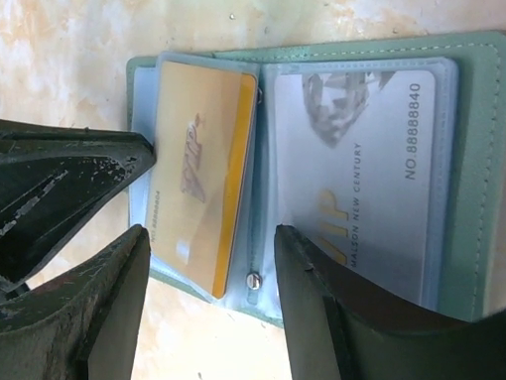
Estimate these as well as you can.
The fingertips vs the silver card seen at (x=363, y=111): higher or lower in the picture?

lower

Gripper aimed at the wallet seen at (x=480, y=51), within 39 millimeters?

no

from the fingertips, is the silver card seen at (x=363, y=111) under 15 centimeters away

yes

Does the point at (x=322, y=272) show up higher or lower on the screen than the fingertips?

lower

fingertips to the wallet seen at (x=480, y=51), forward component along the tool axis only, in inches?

0.3

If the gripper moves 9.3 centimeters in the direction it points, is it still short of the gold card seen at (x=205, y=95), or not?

no

